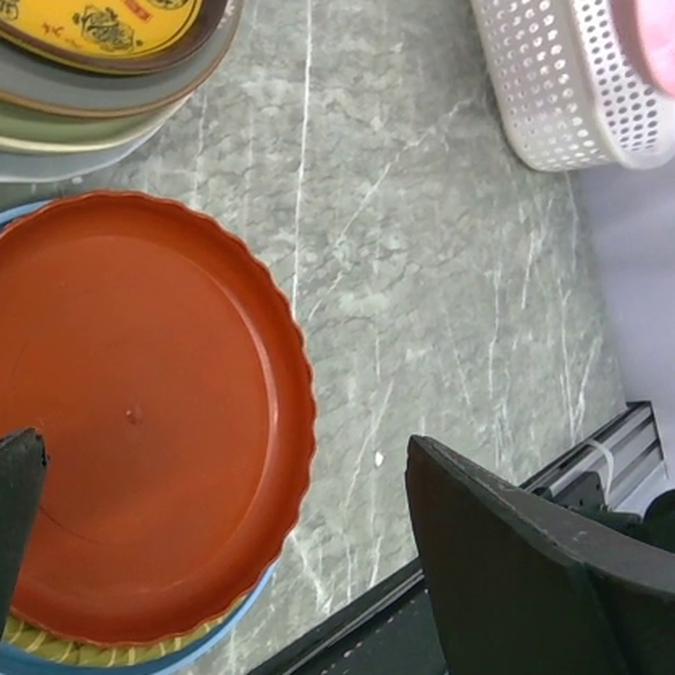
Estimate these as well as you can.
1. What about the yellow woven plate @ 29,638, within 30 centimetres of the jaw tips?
yes
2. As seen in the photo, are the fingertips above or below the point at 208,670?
above
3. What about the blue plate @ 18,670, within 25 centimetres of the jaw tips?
yes
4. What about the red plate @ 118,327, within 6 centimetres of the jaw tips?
no
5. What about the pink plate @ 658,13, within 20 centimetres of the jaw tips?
no
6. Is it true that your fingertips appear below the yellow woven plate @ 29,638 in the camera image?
no
